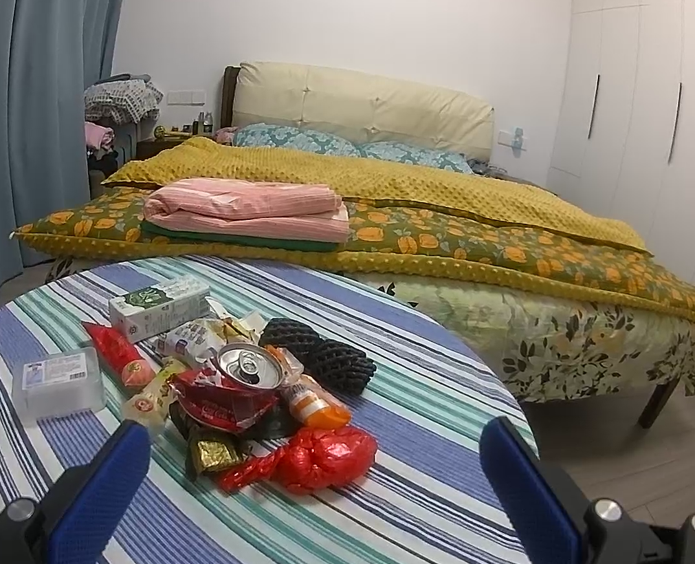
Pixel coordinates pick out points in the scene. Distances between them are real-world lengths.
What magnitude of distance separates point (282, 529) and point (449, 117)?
8.452 feet

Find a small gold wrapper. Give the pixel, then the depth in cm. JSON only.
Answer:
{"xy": [216, 455], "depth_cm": 26.1}

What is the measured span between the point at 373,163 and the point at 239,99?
1.203 meters

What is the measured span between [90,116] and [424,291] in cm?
223.5

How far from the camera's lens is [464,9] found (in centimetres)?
220.9

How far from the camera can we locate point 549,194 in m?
1.723

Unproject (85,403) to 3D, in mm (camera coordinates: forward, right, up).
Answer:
(286, -232, -105)

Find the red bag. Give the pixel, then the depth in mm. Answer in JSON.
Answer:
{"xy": [326, 458], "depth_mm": 269}

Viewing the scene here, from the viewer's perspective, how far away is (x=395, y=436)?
0.341 meters

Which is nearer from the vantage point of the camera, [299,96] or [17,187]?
[17,187]

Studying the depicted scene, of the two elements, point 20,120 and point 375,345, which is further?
point 20,120

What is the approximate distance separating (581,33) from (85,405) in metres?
3.453

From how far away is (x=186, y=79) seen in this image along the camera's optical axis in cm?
224.7

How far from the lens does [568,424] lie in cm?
105.1

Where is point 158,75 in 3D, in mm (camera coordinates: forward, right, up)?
(2205, -1226, 1425)

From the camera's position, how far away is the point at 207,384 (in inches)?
10.35

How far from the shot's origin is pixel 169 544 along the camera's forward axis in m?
0.203

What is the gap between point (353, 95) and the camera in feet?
7.377

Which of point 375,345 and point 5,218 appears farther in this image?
point 5,218
